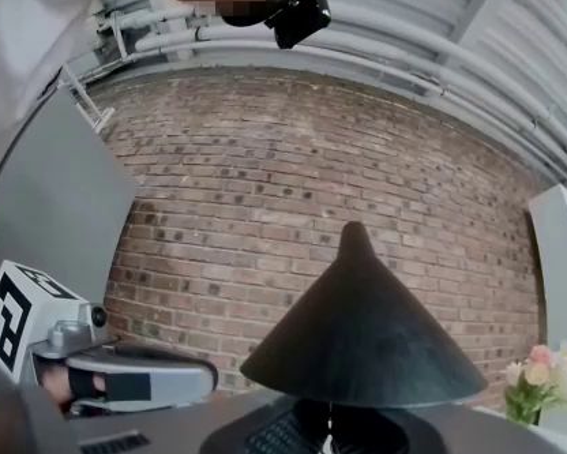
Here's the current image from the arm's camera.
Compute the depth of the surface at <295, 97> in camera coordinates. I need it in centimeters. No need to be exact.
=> Approximately 111 cm.
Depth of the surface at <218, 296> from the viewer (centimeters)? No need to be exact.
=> Depth: 69 cm.
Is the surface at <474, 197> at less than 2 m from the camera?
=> Yep.
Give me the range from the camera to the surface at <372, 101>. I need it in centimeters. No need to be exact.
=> 114 cm.
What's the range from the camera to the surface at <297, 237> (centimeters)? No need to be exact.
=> About 76 cm.
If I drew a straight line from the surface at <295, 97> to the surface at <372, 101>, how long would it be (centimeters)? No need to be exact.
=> Roughly 47 cm in a straight line.
